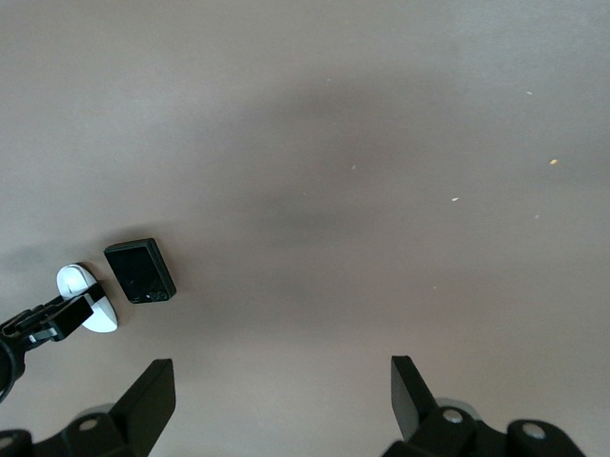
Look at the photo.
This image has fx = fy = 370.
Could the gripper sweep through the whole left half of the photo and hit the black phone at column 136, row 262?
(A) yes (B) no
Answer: A
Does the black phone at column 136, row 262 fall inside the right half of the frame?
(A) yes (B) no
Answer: B
